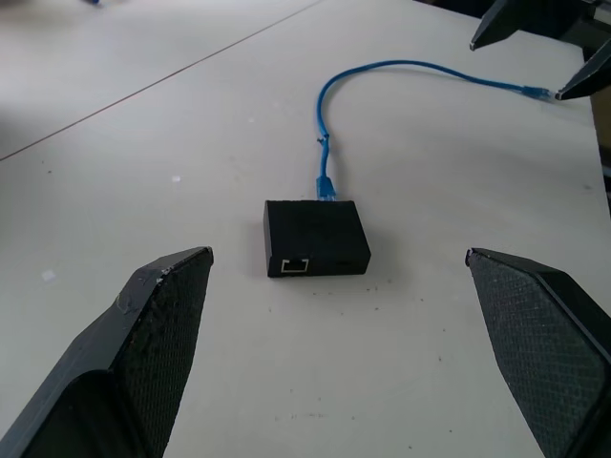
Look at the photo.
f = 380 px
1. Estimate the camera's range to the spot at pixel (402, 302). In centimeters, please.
19.9 cm
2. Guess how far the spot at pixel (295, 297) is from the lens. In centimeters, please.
19.2 cm
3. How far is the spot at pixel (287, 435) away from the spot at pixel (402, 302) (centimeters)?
9.1 cm
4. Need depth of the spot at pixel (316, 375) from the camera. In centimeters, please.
16.1 cm
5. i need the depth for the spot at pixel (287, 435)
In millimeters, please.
140 mm
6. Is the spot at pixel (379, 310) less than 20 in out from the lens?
Yep
